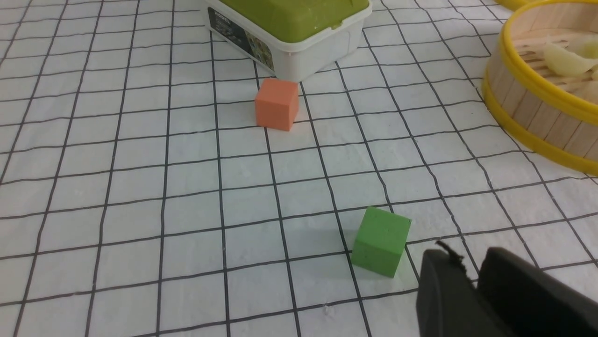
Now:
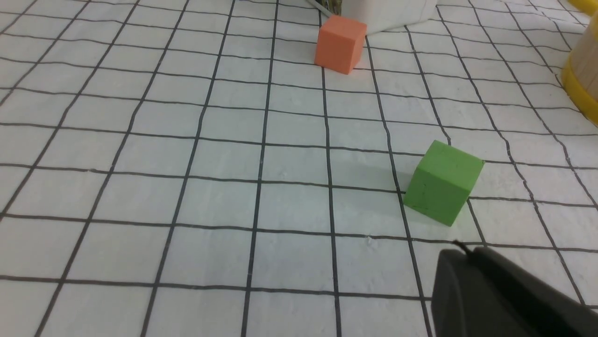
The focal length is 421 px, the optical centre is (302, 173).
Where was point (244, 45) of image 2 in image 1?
[188, 118]
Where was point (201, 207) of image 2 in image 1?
[178, 309]
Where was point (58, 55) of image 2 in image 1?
[17, 172]
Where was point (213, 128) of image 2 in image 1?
[175, 222]
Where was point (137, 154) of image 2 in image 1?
[112, 266]
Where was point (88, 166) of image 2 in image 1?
[72, 289]
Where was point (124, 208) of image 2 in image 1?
[112, 327]
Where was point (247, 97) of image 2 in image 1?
[201, 179]
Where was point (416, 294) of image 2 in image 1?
out of view
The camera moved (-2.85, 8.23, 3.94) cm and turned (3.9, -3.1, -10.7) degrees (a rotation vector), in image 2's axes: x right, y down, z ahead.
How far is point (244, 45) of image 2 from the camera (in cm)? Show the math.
Match in image 1: (188, 118)
Lens distortion: small
With the camera's turn undone = (188, 118) rotated by (-3.9, 3.1, 10.7) degrees = (222, 130)
Shift in y = 130 - 45 = 85 px
Pixels from centre = 130 - 173 = -43 px
Depth = (focal length · move down - pixels from centre · move ahead) / shift = (421 · 8.23 - (-43) · 3.94) / 85 = (3464.83 - (-169.42)) / 85 = 3634.25 / 85 = 42.8 cm
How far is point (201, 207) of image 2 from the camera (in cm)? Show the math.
Match in image 1: (178, 309)
Lens distortion: small
With the camera's turn undone = (178, 309) rotated by (-3.9, 3.1, 10.7) degrees = (174, 315)
Shift in y = 315 - 207 = 108 px
Pixels from centre = 315 - 173 = 142 px
Depth = (focal length · move down - pixels from centre · move ahead) / shift = (421 · 8.23 - 142 · 3.94) / 108 = (3464.83 - 559.48) / 108 = 2905.35 / 108 = 26.9 cm
